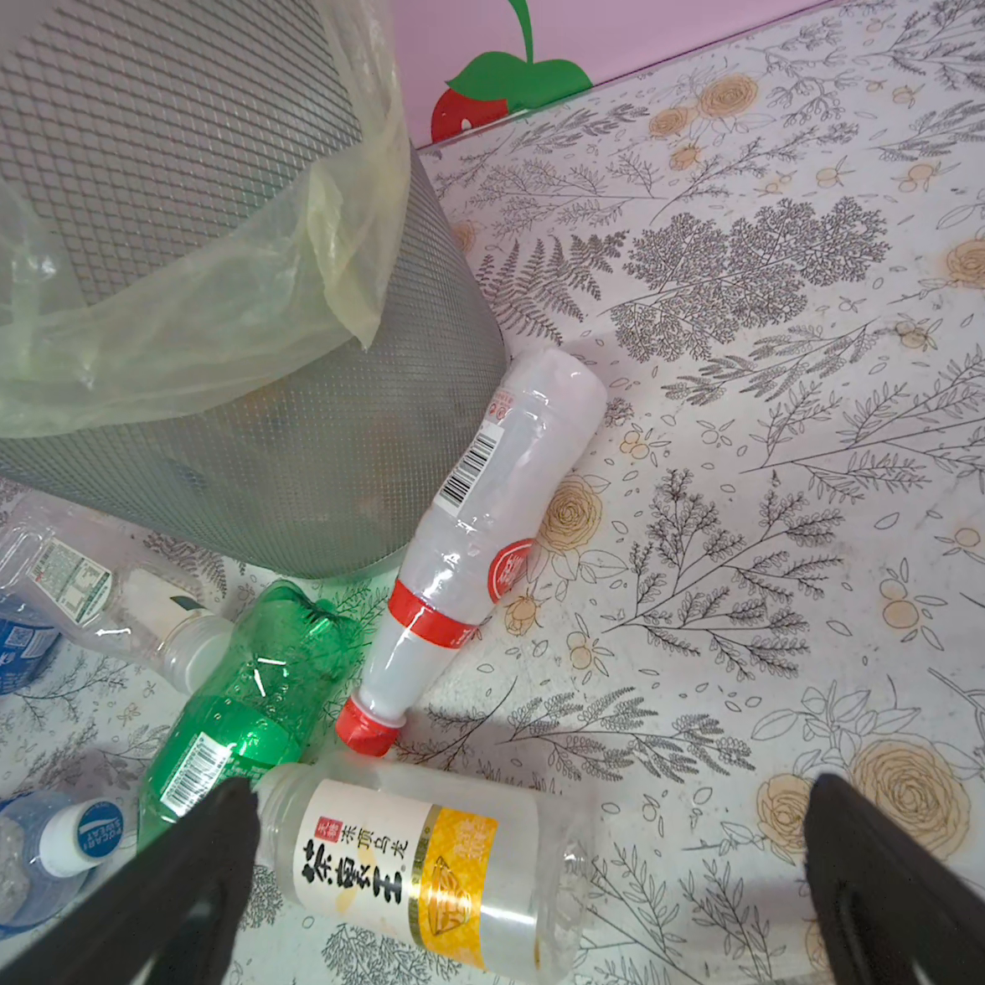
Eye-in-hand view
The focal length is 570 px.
The side of the image the bag liner at [224, 286] must move toward to reach the yellow-labelled bottle at [417, 877] is the right.
The vertical direction in the picture that takes the bag liner at [224, 286] to the yellow-labelled bottle at [417, 877] is down.
